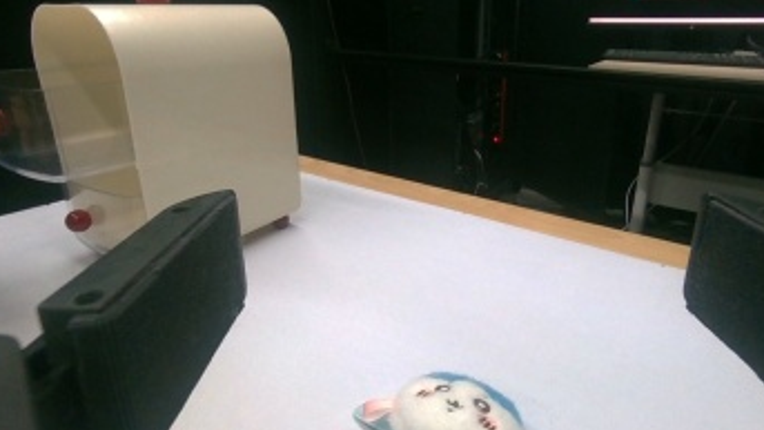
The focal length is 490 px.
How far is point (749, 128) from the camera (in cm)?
175.9
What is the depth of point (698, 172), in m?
1.68
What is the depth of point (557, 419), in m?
0.26
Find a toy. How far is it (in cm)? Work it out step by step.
Pixel: (444, 406)
Opposite edges: (359, 408), (515, 408)
Size in the image = 515 - 359 = 156 px
Real size: about 8.0 cm
Distance = focal length * real size / size in the image = 490 * 8.0 / 156 = 25.1 cm
